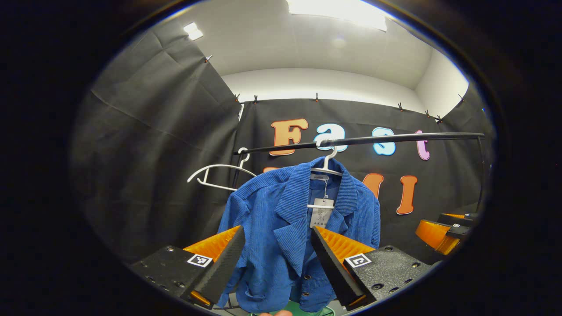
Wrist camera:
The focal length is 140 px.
- Can the camera see the paper tag right now? Answer in JSON.
- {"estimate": true}
- For this image, determine the depth of the spot at [249, 198]. (in m) No need to be exact. Answer in JSON.
- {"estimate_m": 0.29}
- Distance from the spot at [268, 264] to the black rail at [395, 138]? (in m) No need to be exact. Answer in JSON.
- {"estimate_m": 0.43}
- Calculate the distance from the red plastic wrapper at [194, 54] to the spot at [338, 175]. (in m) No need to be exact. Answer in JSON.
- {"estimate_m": null}
